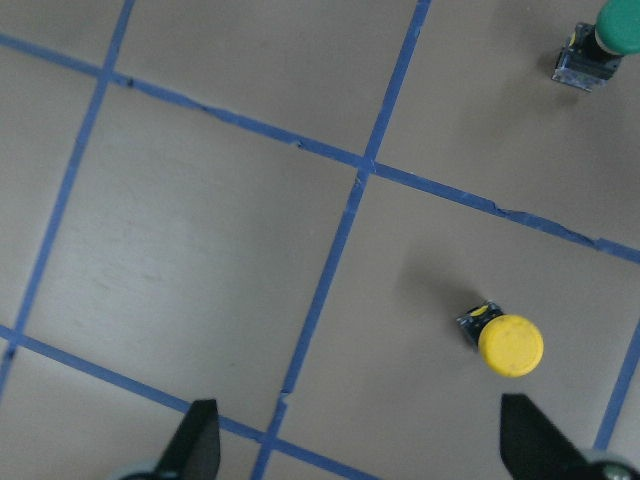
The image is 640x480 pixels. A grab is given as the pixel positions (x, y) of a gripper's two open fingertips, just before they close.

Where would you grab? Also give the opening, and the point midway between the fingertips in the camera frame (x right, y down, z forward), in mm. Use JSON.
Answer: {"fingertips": [[473, 372], [525, 302]], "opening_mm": 59, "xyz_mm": [120, 66, 316]}

